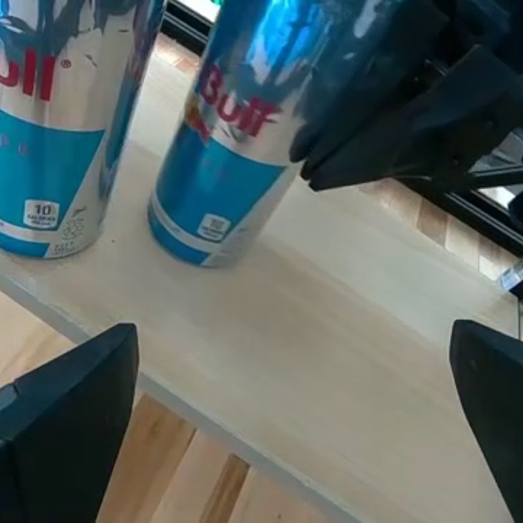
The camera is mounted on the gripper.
**Give the fingertip-relative position of the labelled can at (57, 51), gripper frame. In cm, please. Roughly is fine. Say it as you would aloud.**
six centimetres left, seven centimetres up and four centimetres forward

